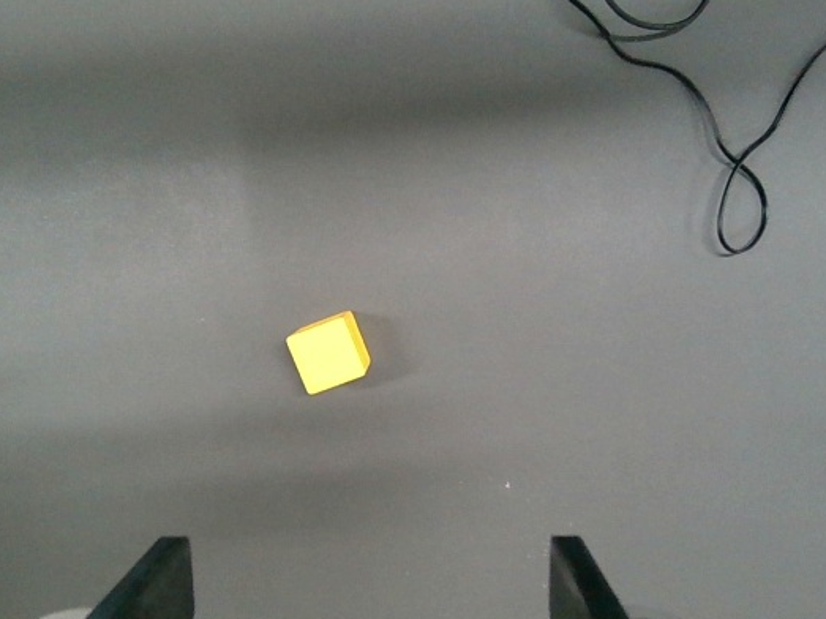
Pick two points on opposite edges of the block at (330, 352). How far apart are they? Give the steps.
Actual size ≈ 5.6 cm
Opposite edges: (317, 320), (343, 385)
Apparent size = sqrt((343 - 317)^2 + (385 - 320)^2) = 70 px
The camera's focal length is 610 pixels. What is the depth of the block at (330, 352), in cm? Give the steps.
Distance from the camera = focal length * actual size / apparent size = 610 * 5.6 / 70 = 48.8 cm
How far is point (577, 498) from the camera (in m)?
0.55
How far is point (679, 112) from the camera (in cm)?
49.3
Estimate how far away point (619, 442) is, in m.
0.54
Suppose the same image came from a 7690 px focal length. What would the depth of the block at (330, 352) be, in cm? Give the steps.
Distance from the camera = focal length * actual size / apparent size = 7690 * 5.6 / 70 = 615.2 cm
